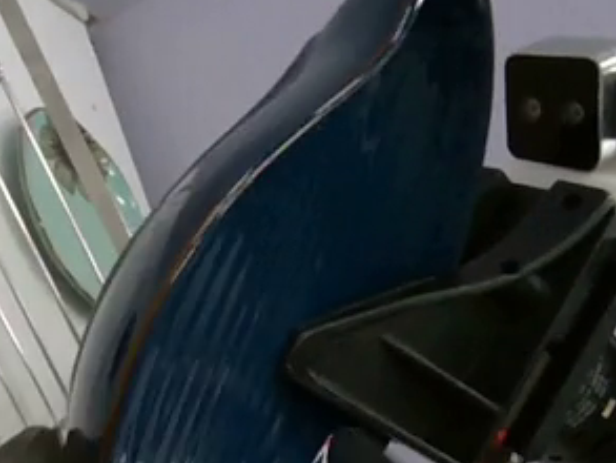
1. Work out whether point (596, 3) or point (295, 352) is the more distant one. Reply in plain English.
Probably point (596, 3).
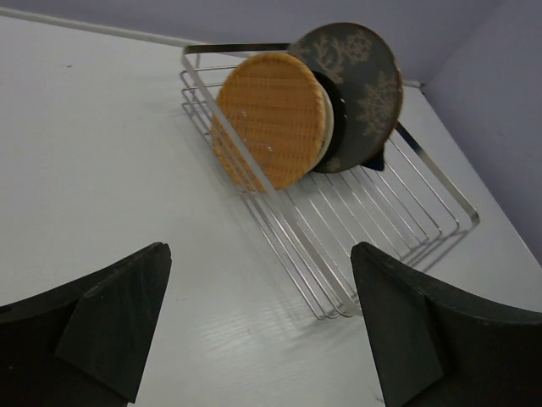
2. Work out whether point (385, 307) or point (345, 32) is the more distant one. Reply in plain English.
Probably point (345, 32).
